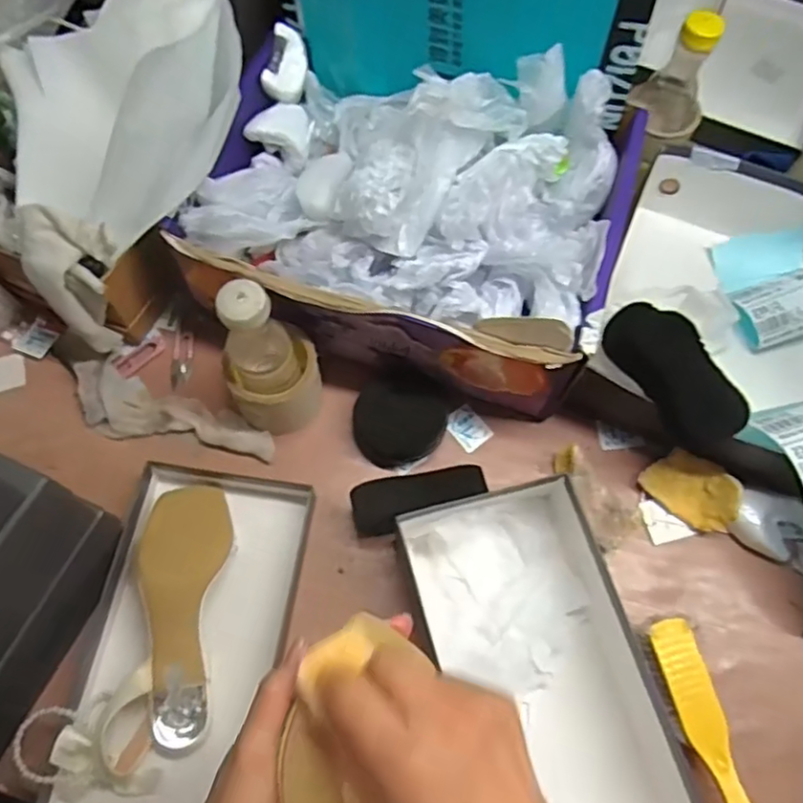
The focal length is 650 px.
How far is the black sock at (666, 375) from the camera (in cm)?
58.1
